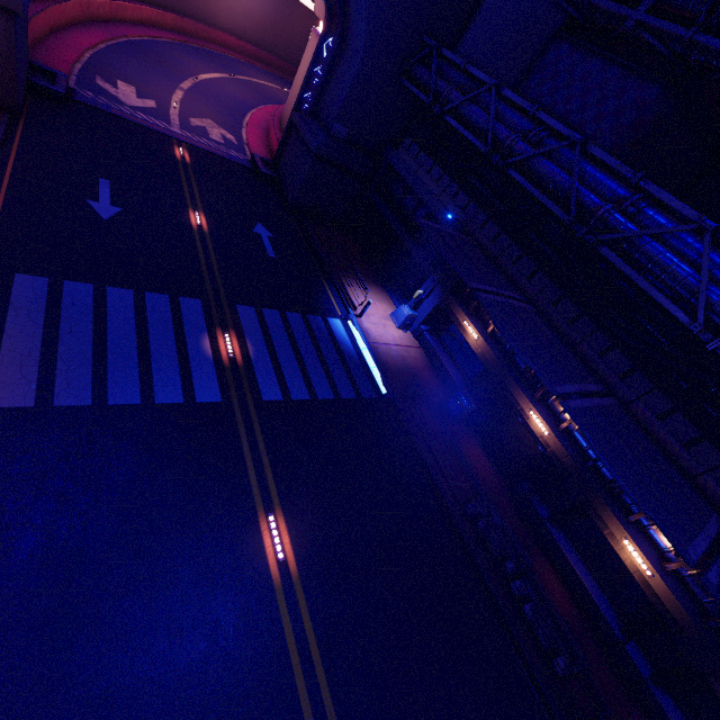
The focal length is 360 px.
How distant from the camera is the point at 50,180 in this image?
13328mm

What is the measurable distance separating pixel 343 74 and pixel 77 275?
55.3 feet

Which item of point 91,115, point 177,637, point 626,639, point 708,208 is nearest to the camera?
point 177,637

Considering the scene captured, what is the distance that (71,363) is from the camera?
939 centimetres

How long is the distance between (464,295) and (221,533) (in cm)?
1434

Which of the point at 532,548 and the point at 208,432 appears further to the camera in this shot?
the point at 532,548

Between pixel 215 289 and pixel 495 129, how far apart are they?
13.0m

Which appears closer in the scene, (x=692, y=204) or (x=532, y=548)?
(x=532, y=548)

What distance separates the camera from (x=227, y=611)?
25.3 ft

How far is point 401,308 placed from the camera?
19203 millimetres

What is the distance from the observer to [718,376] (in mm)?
11180

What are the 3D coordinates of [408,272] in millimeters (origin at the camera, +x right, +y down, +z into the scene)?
(2850, -5078, 20969)

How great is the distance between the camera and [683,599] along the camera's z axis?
10930 millimetres

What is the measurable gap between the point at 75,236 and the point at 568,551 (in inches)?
819

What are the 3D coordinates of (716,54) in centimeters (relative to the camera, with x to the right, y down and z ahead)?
(1270, -1089, 1284)

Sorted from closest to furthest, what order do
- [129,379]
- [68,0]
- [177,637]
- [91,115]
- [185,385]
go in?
[177,637] → [129,379] → [185,385] → [91,115] → [68,0]

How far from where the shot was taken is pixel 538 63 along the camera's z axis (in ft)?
60.0

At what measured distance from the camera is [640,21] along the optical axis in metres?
13.9

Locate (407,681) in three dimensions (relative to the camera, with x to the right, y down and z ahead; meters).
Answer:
(1.14, 7.69, 8.62)

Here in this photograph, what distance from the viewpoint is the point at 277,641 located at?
780 cm

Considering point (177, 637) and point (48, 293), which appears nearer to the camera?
point (177, 637)

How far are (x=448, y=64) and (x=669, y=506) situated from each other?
2128 centimetres

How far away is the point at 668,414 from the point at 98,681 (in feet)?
50.7
